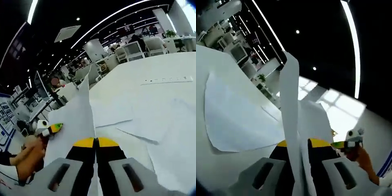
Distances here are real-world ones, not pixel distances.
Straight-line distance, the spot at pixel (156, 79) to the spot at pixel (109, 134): 35.4 centimetres.
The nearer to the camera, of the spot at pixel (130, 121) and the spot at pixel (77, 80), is the spot at pixel (130, 121).
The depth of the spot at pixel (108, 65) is 350.5 centimetres.
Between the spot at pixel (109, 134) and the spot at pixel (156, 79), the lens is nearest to the spot at pixel (109, 134).
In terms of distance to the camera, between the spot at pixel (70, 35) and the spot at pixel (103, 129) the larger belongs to the spot at pixel (70, 35).
